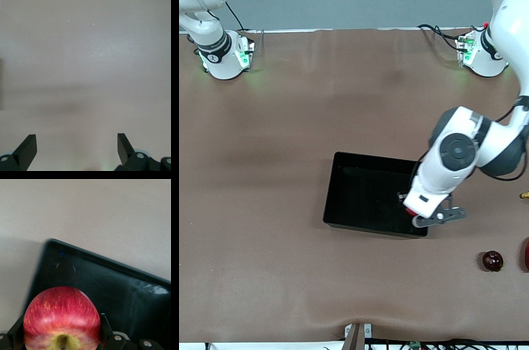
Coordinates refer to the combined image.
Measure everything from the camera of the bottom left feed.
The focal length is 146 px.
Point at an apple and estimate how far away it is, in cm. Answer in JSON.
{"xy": [62, 320], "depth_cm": 12.1}
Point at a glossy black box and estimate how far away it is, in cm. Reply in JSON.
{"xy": [131, 298], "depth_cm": 32.8}
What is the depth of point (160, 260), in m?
0.319
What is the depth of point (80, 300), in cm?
13.6
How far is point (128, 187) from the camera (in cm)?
29.4
